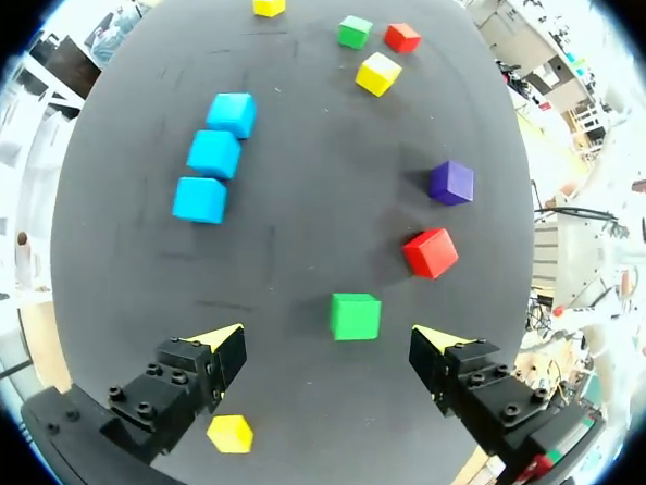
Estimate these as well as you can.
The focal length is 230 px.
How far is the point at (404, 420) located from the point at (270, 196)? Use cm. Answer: 27 cm
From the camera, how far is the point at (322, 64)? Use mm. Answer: Close to 188 mm.
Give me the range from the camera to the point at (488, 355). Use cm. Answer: Roughly 6 cm.
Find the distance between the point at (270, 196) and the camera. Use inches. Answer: The depth is 7 in.
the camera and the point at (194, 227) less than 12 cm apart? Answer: No.
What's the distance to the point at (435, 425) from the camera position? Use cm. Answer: That's 19 cm.
